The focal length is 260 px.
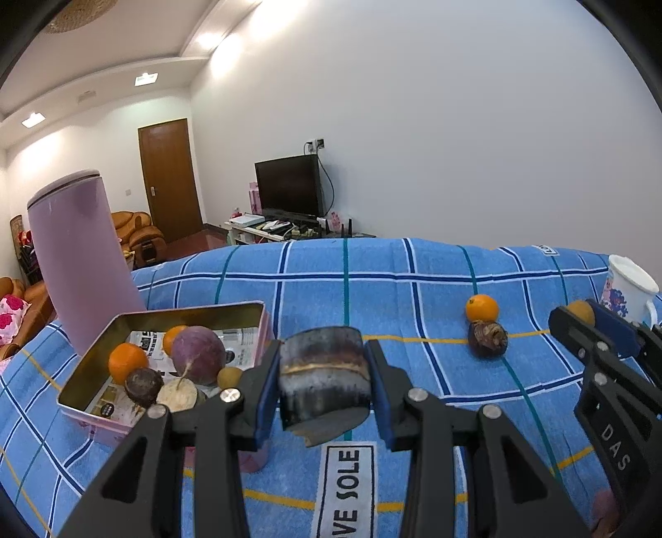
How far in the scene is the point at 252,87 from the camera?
1.86 m

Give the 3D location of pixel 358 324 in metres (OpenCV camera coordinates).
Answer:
(0.035, 0.043, 0.259)

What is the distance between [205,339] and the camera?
19.3 cm

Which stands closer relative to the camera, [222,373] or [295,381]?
[295,381]

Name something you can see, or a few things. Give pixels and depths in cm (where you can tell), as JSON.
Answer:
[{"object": "tall lilac tumbler", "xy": [79, 257]}, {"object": "dark brown bulb", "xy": [488, 339], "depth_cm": 19.5}, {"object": "pink metal tin", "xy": [257, 315]}]

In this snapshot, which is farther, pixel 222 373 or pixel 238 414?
pixel 222 373

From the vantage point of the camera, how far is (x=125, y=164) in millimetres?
2710

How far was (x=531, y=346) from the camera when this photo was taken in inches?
7.86

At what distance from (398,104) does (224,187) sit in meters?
2.55

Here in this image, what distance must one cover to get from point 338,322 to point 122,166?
14.380ft

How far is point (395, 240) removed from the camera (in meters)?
0.31

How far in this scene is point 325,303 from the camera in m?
0.28

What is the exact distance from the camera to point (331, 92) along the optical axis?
134.5cm

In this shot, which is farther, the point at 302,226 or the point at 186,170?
the point at 186,170

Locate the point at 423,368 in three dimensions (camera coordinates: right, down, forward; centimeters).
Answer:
(8.8, 7.6, 20.3)

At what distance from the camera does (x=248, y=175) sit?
2.46 m

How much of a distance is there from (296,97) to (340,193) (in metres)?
0.89

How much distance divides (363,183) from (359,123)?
0.40m
